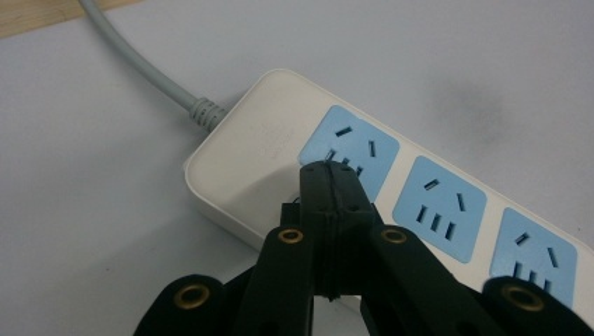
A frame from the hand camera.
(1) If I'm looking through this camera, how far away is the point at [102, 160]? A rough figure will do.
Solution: 5 in
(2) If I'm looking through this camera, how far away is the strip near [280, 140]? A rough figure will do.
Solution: 5 in
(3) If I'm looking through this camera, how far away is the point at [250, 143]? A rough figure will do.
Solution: 5 in
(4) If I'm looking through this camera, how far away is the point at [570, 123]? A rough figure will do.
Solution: 8 in
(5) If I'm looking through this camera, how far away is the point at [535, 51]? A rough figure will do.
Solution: 9 in
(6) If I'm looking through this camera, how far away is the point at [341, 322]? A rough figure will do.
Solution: 5 in
